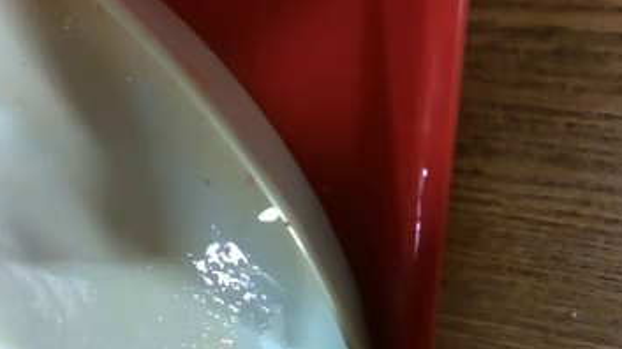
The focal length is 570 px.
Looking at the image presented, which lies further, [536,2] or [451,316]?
[451,316]

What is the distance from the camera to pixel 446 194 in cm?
8.5

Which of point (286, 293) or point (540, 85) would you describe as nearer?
point (540, 85)

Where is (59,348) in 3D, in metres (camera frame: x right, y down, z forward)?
(-0.051, 0.036, 0.122)

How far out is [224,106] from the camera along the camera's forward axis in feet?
0.282

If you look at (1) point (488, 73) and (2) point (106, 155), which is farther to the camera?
(2) point (106, 155)

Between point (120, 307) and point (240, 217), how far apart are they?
0.035 meters

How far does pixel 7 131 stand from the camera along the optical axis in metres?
0.104

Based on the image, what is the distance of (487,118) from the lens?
0.079m

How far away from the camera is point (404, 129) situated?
0.080 metres

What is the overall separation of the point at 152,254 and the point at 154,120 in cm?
2.5

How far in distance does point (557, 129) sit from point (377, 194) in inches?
1.07

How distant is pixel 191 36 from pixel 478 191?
0.048m

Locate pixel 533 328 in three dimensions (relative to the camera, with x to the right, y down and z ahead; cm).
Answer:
(3.7, 2.6, 9.0)

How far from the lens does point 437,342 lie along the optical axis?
99 mm

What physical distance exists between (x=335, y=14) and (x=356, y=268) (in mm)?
39

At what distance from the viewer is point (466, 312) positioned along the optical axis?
94 mm

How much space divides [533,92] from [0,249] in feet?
0.336

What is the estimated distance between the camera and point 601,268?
3.20 inches

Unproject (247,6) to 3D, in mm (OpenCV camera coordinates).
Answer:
(-8, -23, 82)

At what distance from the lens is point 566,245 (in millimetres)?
82
